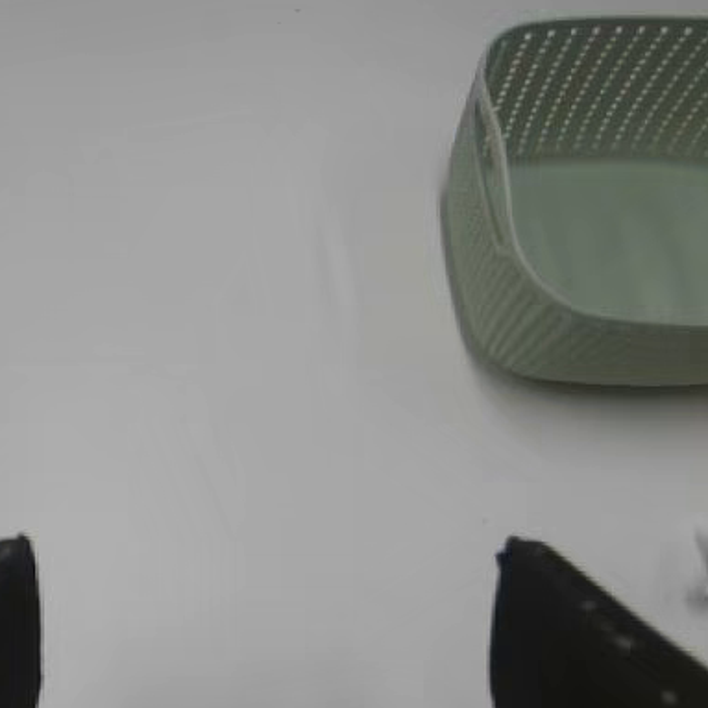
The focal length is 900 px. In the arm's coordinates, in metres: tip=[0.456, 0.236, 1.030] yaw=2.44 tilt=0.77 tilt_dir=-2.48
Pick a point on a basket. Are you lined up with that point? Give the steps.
Basket: pixel (642, 191)
Spot straight below the gripper: (124, 697)
Error right in the image ≈ 0.254 m
Error up in the image ≈ 0.257 m
Image right, in the arm's axes = (cos(yaw), sin(yaw)) = (cos(2.44), sin(2.44)) = (-0.764, 0.645)
Image up, in the arm's axes = (-sin(yaw), cos(yaw)) = (-0.645, -0.764)
Move = error right * image right + error up * image up = 0.254 * (-0.764, 0.645) + 0.257 * (-0.645, -0.764) = (-0.360, -0.033) m
New position = tip + move = (0.456, 0.236) + (-0.360, -0.033) = (0.096, 0.203) m
Distance to move = sqrt((-0.360)^2 + (-0.033)^2) = 0.362 m
Lined up (within 0.02 m)? 0.362 >= 0.02, so no
